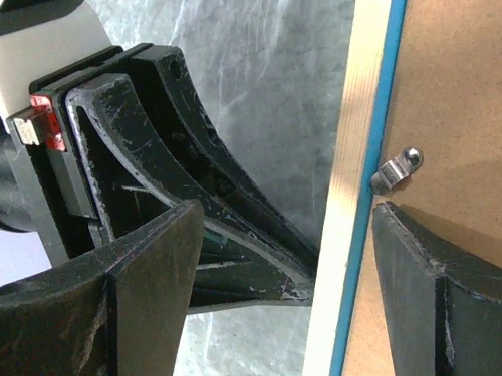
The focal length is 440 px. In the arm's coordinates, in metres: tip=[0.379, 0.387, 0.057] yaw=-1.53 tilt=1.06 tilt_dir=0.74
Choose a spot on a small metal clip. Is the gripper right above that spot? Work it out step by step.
Small metal clip: pixel (396, 169)
Spot straight below the gripper: (335, 199)
Offset right in the image ≈ 0.024 m
Offset up in the image ≈ 0.014 m
Image right, in the arm's axes = (cos(yaw), sin(yaw)) = (cos(-1.53), sin(-1.53)) = (0.041, -0.999)
Image up, in the arm's axes = (-sin(yaw), cos(yaw)) = (0.999, 0.041)
Move = offset right × image right + offset up × image up = 0.024 × (0.041, -0.999) + 0.014 × (0.999, 0.041) = (0.015, -0.023) m
Goal = tip + move = (0.379, 0.387) + (0.015, -0.023) = (0.394, 0.364) m
Length of the move = √(0.015² + (-0.023)²) = 0.027 m
Lined up (within 0.02 m)? 0.027 ≥ 0.02, so no
